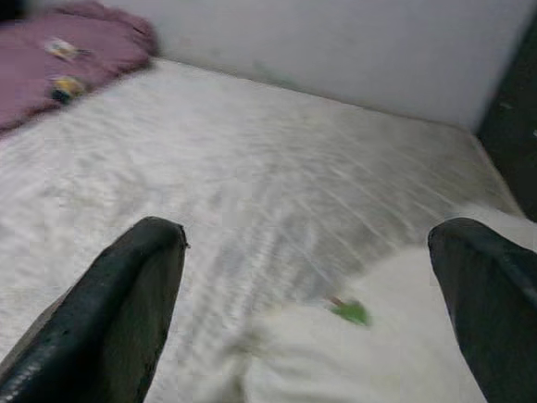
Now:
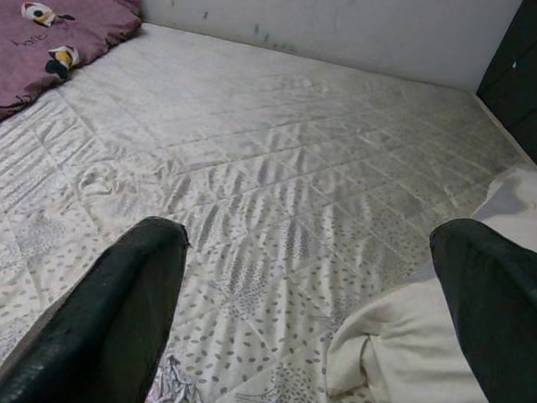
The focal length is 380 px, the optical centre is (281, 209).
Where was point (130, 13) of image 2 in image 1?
[138, 49]
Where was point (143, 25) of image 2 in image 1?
[155, 60]
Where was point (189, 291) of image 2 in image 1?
hidden
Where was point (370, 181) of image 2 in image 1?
[326, 210]
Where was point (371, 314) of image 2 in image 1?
[250, 332]
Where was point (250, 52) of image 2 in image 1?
[249, 86]
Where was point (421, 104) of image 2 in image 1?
[410, 139]
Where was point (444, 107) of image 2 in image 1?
[434, 144]
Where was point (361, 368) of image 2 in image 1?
[236, 386]
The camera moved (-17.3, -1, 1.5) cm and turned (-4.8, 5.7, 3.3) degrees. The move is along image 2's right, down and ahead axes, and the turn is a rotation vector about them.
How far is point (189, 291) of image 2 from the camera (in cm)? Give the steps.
In image 1: hidden, so can't triangulate
Depth by eye ≈ 50.0 cm
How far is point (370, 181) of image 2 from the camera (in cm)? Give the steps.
In image 1: (326, 210)
Lens distortion: small
Without the rotation = (326, 210) rotated by (4.8, -5.7, -3.3) degrees = (287, 177)
Shift in x = 287 - 370 = -83 px
Pixels from centre = 287 - 281 = 6 px
Depth = (focal length · move right - pixels from centre · move ahead) / shift = (380 · (-17.3) - 6 · 1.5) / (-83) = (-6574 - 9) / (-83) = -6583 / (-83) = 79.3 cm
